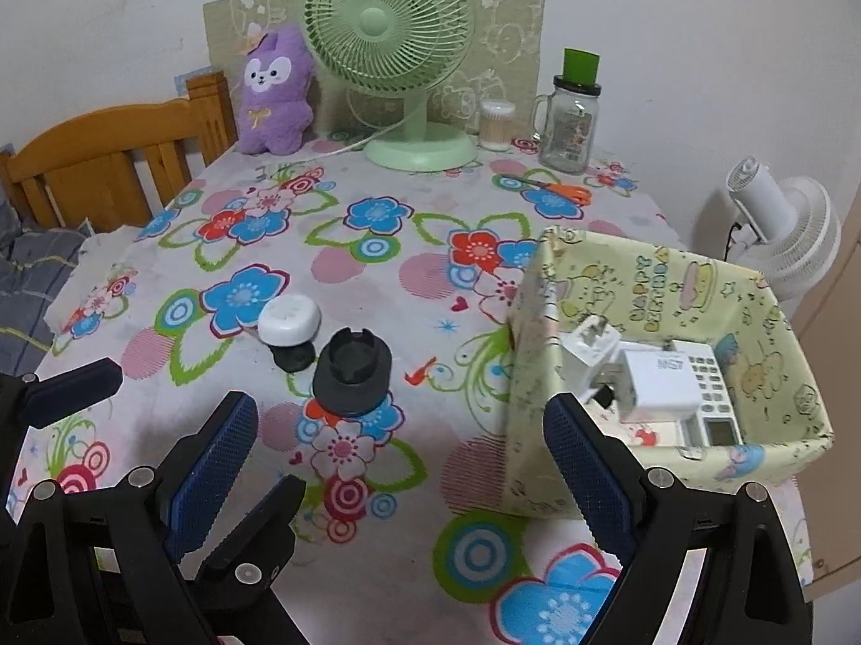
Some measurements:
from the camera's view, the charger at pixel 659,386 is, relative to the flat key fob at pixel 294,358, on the right.
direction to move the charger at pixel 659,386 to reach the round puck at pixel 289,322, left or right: left
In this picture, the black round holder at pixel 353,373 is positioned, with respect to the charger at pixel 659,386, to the left.
